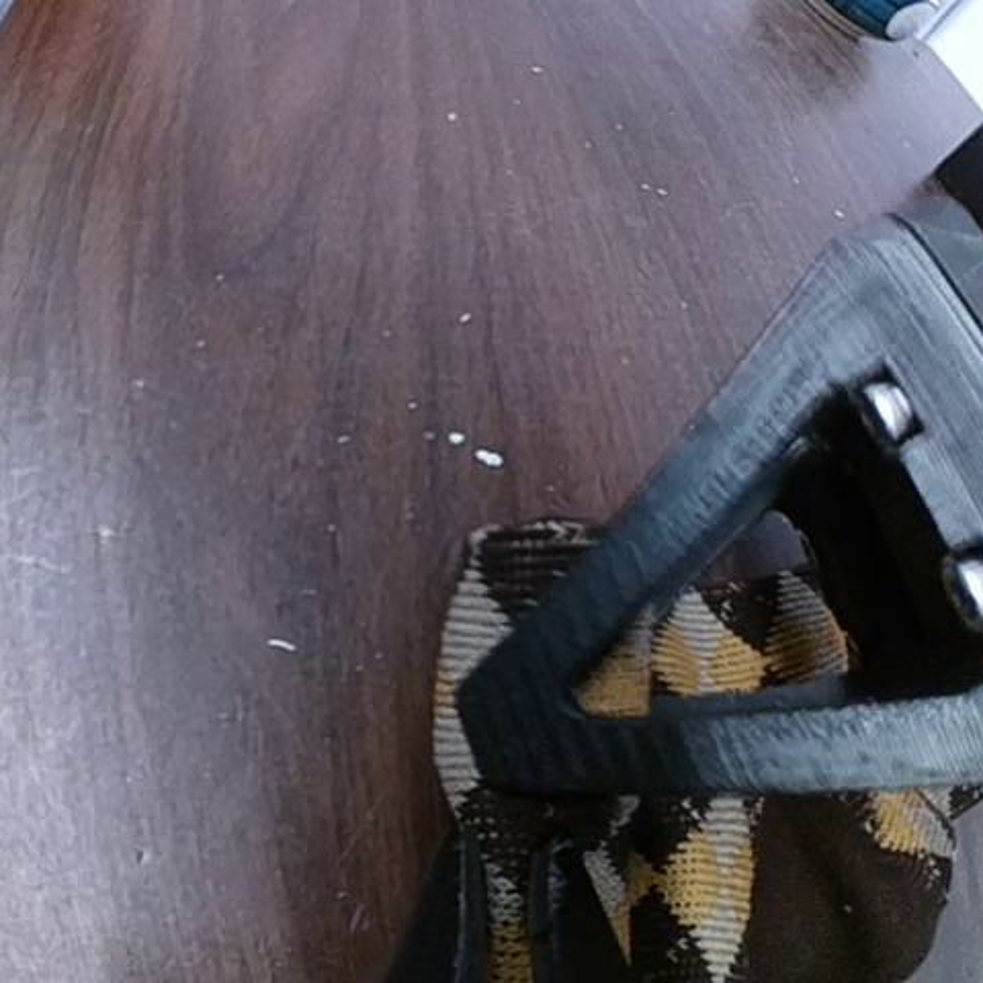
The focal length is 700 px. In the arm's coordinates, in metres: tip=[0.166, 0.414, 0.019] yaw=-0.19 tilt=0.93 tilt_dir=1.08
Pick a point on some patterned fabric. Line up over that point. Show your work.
Patterned fabric: pixel (721, 889)
Where the gripper would land: (509, 859)
Gap right in the picture ≈ 0.037 m
Gap up in the picture ≈ -0.009 m
Picture right, in the arm's axes = (cos(yaw), sin(yaw)) = (cos(-0.19), sin(-0.19)) = (0.982, -0.189)
Picture up, in the arm's axes = (-sin(yaw), cos(yaw)) = (0.189, 0.982)
Move = gap right × picture right + gap up × picture up = 0.037 × (0.982, -0.189) + (-0.009) × (0.189, 0.982) = (0.035, -0.016) m
Target = tip + move = (0.166, 0.414) + (0.035, -0.016) = (0.201, 0.398) m
Distance to move = √(0.035² + (-0.016)²) = 0.038 m
Lined up before the move (within 0.02 m)? 0.038 ≥ 0.02, so no
